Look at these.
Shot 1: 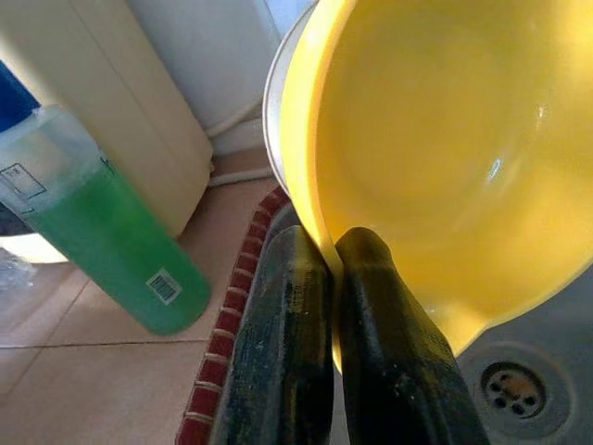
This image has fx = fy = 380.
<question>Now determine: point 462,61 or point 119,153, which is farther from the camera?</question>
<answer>Point 119,153</answer>
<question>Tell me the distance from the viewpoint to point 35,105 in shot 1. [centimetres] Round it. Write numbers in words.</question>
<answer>Twenty-two centimetres</answer>
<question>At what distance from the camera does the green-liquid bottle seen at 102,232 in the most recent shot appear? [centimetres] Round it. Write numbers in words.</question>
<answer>Twenty-three centimetres</answer>
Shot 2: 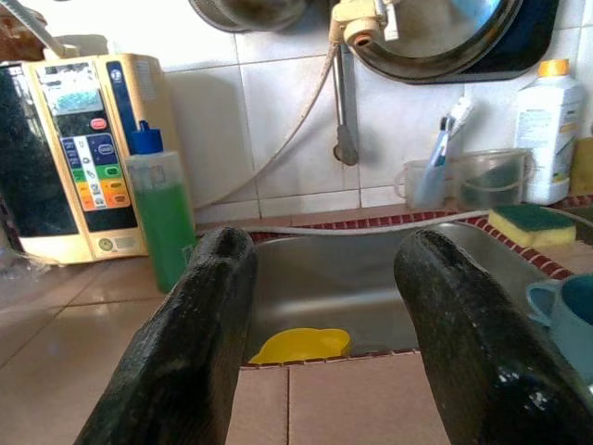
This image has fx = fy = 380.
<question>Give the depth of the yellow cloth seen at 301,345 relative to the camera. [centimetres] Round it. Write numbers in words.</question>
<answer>Fifty-one centimetres</answer>
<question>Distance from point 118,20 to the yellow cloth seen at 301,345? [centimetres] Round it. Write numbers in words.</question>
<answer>Fifty-seven centimetres</answer>
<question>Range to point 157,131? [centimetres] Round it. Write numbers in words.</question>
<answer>Forty-two centimetres</answer>
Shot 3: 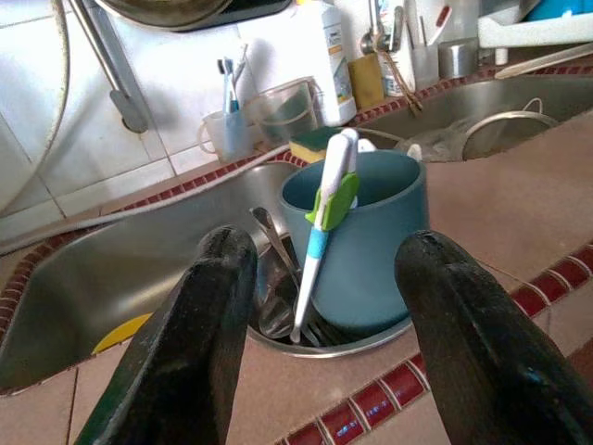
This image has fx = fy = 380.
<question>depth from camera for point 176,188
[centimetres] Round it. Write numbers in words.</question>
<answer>Sixty centimetres</answer>
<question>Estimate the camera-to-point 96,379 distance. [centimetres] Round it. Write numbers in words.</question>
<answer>Twenty-six centimetres</answer>
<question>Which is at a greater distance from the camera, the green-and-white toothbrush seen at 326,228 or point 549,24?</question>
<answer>Point 549,24</answer>
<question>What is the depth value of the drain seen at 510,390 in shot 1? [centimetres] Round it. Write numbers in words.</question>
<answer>Thirty-two centimetres</answer>
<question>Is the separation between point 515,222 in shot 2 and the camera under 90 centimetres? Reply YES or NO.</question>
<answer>YES</answer>
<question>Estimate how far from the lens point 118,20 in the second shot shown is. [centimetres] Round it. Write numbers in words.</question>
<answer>Fifty-nine centimetres</answer>
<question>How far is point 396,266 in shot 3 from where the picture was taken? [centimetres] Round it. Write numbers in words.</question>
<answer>Eleven centimetres</answer>
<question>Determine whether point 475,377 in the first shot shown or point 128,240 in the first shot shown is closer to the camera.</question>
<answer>Point 128,240 in the first shot shown</answer>
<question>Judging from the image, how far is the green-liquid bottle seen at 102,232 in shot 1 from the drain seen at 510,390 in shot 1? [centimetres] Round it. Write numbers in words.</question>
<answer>Thirty-five centimetres</answer>
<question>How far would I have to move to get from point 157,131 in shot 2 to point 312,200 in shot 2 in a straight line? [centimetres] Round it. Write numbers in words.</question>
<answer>Thirty-four centimetres</answer>
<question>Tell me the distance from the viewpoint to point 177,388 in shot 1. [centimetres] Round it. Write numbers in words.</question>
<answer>Twenty-five centimetres</answer>
